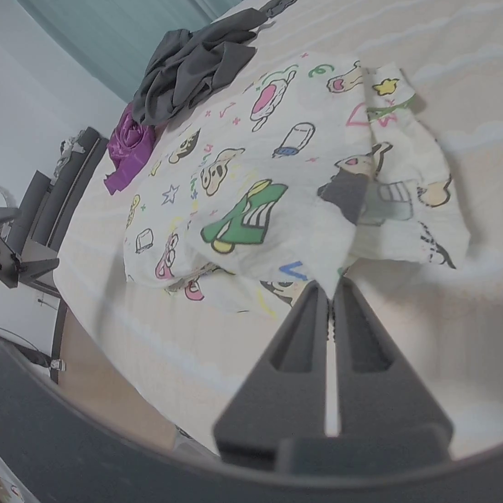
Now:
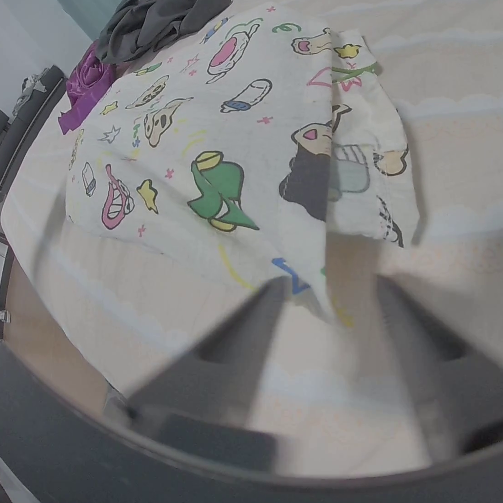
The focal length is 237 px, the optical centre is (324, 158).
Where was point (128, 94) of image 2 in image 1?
[174, 152]
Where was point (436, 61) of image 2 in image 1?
[480, 84]
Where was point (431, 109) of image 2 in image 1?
[487, 136]
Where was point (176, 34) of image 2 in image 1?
[209, 89]
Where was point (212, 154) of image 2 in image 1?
moved
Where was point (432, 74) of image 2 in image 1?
[479, 98]
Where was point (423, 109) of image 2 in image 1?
[479, 138]
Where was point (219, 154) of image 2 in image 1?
moved
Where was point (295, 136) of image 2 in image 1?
moved
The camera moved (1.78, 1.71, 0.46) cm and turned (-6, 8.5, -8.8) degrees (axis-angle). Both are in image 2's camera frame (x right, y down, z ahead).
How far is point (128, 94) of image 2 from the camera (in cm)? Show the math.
Match in image 1: (174, 152)
Lens distortion: too large to triangulate
Depth by eye ≈ 20.7 cm
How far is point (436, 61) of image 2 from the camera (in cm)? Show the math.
Match in image 1: (480, 84)
Lens distortion: too large to triangulate
Depth by eye ≈ 16.2 cm
